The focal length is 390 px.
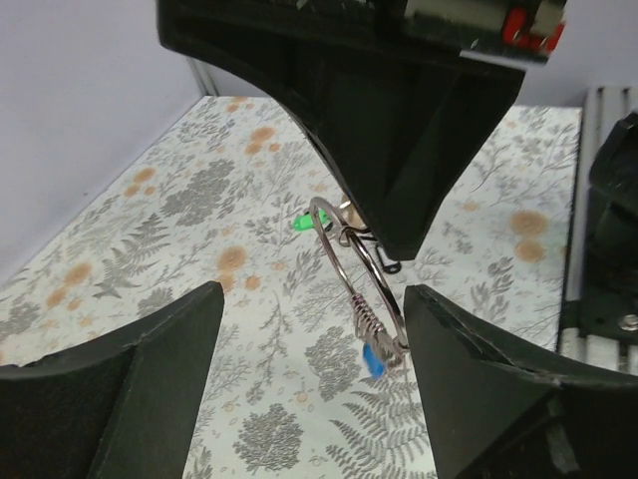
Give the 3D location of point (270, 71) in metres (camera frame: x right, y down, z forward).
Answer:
(-0.012, -0.041, 0.092)

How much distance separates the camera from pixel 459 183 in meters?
0.498

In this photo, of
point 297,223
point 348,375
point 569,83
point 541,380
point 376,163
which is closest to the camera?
point 541,380

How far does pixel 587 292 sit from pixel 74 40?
79.5 cm

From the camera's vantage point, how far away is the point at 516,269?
0.399 metres

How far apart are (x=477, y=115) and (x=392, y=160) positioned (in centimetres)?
3.0

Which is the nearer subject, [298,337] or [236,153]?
[298,337]

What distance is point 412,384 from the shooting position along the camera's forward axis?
347mm

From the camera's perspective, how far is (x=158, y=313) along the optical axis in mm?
107

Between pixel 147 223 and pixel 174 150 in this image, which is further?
pixel 174 150

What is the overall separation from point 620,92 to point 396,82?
0.616m

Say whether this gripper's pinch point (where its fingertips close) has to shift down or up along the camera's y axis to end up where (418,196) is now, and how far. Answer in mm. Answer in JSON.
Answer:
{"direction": "up", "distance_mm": 36}

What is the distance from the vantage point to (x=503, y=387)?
7.1 cm

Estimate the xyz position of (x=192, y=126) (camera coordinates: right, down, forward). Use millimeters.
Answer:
(-254, -233, 761)

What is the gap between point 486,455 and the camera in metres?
0.078

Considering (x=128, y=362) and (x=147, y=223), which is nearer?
(x=128, y=362)

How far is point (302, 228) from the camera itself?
503 mm

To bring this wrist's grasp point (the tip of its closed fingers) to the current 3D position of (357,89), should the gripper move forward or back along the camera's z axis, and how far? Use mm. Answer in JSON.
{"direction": "back", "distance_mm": 39}

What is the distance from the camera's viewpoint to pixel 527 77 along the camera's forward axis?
586mm

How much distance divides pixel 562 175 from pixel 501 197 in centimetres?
8.1

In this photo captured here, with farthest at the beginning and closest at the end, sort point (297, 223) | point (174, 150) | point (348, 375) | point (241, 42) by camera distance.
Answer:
1. point (174, 150)
2. point (297, 223)
3. point (348, 375)
4. point (241, 42)

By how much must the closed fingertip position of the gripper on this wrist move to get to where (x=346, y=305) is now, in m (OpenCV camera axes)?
(0.030, 0.047, 0.266)

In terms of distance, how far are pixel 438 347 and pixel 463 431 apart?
0.024 metres

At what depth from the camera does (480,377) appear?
0.081 metres

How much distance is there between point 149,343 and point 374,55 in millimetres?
93

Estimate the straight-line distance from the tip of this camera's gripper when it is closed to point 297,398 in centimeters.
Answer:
24.7

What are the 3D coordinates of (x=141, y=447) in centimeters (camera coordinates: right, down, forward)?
(-3.9, 4.3, 8.2)
